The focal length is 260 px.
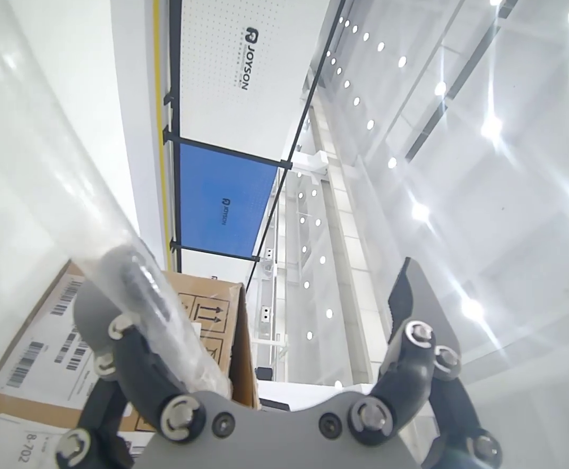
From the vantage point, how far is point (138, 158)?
5.959 feet

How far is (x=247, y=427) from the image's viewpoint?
2.38 inches

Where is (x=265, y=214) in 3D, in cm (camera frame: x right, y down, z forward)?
(-22.6, -24.4, 313.3)

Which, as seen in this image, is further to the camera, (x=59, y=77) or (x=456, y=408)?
(x=59, y=77)

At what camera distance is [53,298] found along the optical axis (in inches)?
8.09

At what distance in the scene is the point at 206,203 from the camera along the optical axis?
2819mm

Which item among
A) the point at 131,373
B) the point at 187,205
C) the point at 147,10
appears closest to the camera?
the point at 131,373

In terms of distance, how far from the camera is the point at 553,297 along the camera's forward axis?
385.5 cm

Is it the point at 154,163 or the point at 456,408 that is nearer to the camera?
the point at 456,408

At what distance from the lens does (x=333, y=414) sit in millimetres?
65

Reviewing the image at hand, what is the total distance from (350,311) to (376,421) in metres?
8.890

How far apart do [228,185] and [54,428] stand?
262.6 centimetres

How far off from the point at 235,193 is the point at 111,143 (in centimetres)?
251.4

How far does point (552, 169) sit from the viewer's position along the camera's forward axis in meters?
4.092

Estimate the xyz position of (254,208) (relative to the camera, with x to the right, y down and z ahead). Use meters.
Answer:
(-0.331, -0.288, 2.857)

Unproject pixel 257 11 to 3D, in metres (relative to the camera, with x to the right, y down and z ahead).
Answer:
(-0.182, -1.491, 1.688)

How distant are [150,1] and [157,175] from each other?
122.9 cm

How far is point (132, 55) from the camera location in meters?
1.449

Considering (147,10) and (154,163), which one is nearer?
(147,10)

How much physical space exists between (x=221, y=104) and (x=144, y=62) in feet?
2.069

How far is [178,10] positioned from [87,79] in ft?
6.915

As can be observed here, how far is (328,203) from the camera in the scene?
33.082 feet

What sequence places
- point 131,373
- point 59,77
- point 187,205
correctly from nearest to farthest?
point 131,373 < point 59,77 < point 187,205
